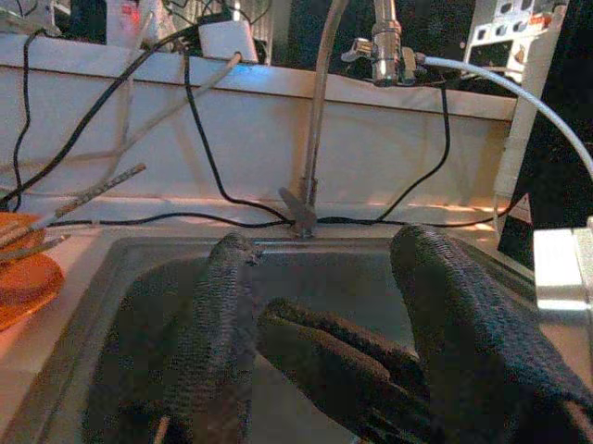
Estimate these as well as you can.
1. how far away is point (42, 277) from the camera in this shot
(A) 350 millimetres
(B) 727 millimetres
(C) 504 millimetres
A
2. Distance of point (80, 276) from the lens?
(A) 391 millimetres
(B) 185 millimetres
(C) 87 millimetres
A
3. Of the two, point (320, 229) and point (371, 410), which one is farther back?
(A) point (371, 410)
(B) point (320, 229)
B
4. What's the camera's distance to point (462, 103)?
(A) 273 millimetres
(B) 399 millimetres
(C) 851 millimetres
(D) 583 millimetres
D
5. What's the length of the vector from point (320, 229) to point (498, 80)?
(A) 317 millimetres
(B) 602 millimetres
A
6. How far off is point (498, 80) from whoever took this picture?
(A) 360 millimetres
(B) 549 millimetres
A
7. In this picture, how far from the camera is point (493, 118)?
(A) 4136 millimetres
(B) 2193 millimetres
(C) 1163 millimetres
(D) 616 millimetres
D
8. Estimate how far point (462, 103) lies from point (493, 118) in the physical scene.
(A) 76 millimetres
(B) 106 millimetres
A
